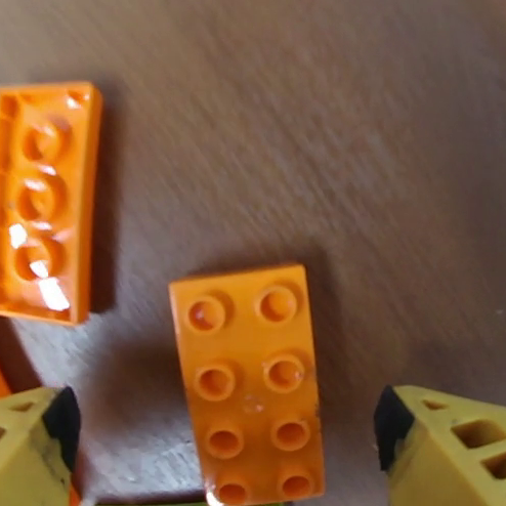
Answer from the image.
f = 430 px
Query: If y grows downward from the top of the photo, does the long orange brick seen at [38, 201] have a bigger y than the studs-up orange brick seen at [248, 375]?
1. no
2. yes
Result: 1.
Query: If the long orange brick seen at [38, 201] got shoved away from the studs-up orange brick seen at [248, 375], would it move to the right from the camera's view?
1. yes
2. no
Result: 2.
